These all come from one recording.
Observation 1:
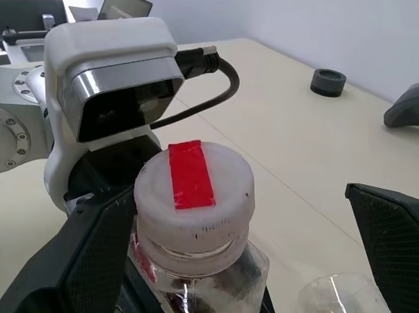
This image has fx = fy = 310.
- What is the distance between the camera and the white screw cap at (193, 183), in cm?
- 9.8 cm
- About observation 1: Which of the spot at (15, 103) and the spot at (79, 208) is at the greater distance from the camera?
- the spot at (15, 103)
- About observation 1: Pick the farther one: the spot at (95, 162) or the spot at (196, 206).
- the spot at (95, 162)
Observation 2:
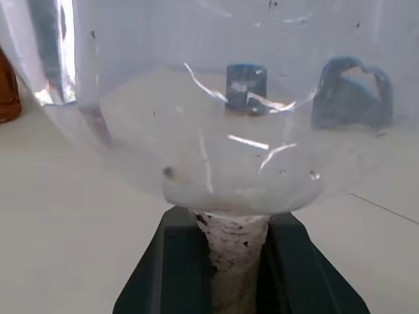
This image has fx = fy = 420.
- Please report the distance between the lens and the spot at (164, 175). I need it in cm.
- 6.4 cm
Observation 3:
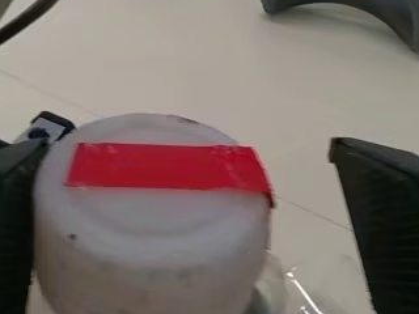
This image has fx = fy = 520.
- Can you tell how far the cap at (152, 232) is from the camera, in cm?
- 8.1 cm
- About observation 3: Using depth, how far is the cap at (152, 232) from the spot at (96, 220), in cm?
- 0.9 cm
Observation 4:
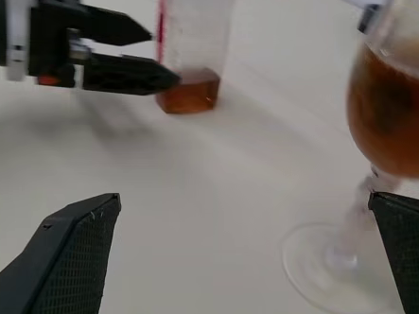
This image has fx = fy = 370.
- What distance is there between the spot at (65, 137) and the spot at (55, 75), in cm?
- 4.8 cm
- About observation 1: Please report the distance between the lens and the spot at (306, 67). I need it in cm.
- 74.0 cm
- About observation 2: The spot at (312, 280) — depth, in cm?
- 6.6 cm
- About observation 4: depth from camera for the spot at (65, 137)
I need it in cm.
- 28.8 cm
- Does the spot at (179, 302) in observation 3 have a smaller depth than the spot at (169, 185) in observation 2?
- no
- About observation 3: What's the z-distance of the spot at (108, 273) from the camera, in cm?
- 8.3 cm
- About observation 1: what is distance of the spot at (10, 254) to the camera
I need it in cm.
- 25.9 cm
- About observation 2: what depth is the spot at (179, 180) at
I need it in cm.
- 6.4 cm
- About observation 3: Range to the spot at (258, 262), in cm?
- 9.3 cm
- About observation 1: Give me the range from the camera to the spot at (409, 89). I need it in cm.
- 48.9 cm
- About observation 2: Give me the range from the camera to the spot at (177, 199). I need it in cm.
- 6.6 cm
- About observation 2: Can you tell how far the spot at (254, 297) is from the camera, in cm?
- 7.6 cm
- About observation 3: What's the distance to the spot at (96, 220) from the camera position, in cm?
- 8.2 cm
